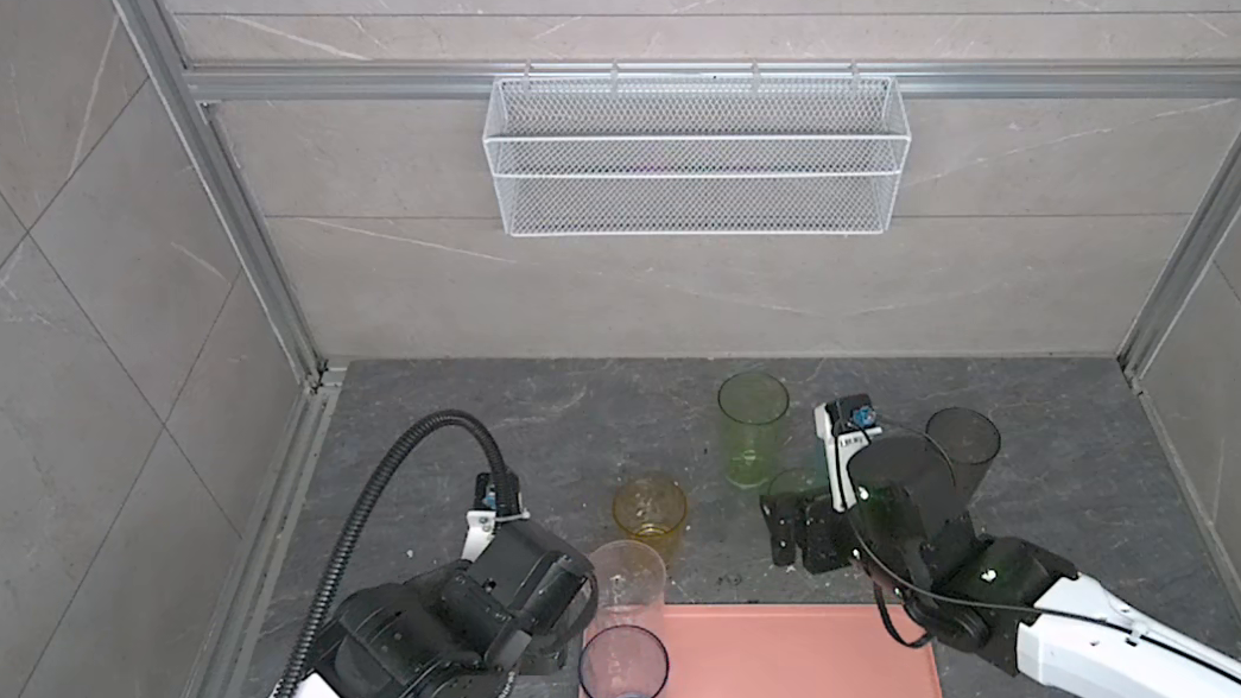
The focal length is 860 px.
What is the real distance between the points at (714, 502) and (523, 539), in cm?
57.8
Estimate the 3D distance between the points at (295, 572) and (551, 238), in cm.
51.4
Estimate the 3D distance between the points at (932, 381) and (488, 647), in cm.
87.1
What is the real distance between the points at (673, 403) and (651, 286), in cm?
16.1
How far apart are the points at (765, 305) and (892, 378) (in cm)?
20.7
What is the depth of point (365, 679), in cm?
45.6
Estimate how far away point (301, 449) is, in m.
1.172
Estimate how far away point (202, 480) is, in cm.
100.8
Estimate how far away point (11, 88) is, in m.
0.730
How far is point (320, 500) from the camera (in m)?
1.087
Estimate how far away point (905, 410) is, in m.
1.183
